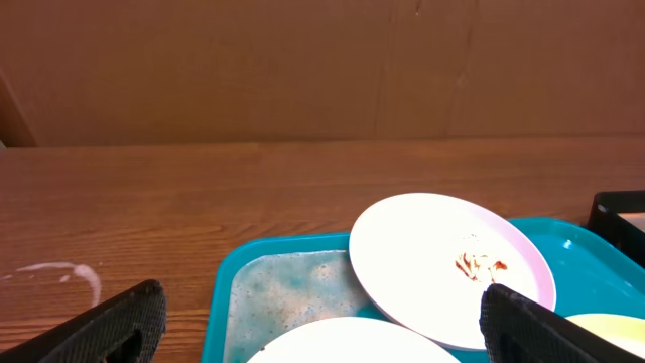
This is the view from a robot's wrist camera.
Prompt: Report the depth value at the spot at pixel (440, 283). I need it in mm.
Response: 312 millimetres

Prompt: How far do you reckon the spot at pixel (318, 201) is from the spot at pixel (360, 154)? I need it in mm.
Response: 165 millimetres

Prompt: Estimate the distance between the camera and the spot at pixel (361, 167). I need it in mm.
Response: 535 millimetres

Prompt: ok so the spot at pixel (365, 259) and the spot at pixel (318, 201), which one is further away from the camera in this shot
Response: The spot at pixel (318, 201)

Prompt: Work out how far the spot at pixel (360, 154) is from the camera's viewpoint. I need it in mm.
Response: 577 millimetres

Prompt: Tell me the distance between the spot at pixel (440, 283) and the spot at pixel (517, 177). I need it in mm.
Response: 297 millimetres

